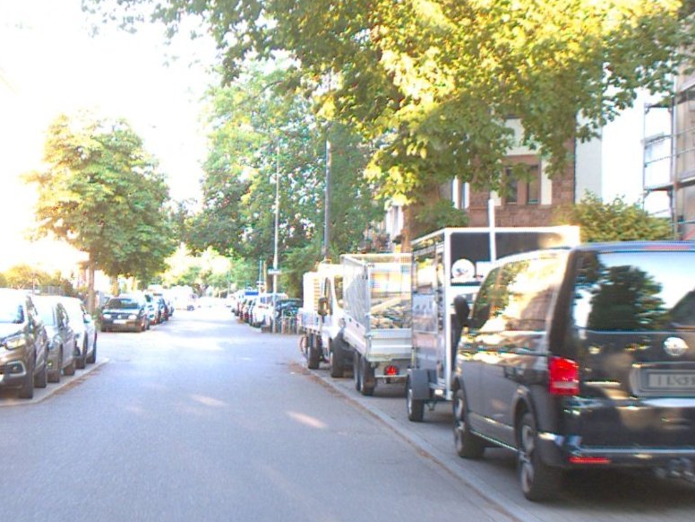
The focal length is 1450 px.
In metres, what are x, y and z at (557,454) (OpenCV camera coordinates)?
(1.56, 1.37, 10.91)

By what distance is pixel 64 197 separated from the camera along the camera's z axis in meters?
60.5

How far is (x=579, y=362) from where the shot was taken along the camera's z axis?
10714 mm

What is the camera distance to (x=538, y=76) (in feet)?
81.4

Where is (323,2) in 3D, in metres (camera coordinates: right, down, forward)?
(-0.43, -4.36, 25.78)

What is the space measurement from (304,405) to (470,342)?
676cm

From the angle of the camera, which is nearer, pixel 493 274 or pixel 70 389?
pixel 493 274

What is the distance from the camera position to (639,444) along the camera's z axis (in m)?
10.9

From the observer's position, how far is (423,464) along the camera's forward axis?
45.4ft

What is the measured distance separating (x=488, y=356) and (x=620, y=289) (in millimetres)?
2456

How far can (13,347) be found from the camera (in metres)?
21.0

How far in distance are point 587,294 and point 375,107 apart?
1824cm

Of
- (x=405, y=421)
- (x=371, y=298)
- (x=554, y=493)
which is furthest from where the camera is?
(x=371, y=298)

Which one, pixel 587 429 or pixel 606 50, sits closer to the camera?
pixel 587 429

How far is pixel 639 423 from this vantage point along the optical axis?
35.6 ft

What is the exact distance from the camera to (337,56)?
1043 inches

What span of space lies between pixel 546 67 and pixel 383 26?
300 centimetres

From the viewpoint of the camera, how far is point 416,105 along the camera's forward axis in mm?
27008

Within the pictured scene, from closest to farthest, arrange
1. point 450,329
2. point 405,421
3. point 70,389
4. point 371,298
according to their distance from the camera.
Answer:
point 450,329 < point 405,421 < point 371,298 < point 70,389

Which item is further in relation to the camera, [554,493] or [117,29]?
[117,29]

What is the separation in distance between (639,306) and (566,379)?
744 mm

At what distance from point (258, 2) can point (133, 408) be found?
28.0ft

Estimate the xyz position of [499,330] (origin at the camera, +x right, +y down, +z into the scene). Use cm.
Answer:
(135, 59, 1306)
